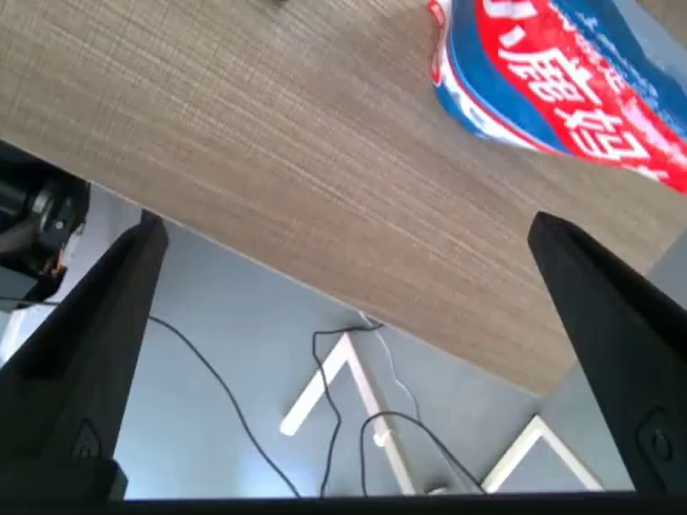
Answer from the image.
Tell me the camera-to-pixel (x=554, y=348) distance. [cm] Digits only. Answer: 36.5
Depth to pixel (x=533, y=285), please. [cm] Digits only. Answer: 34.0
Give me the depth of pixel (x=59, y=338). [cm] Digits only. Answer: 8.1
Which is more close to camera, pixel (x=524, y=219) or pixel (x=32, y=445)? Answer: pixel (x=32, y=445)
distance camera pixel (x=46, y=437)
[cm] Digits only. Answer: 6.3
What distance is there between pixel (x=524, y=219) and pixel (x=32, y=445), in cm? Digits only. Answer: 31.3
